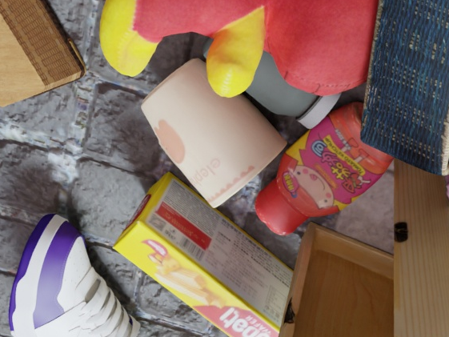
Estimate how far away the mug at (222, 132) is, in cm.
62.0
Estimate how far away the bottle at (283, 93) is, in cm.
58.8
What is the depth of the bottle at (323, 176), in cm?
63.6
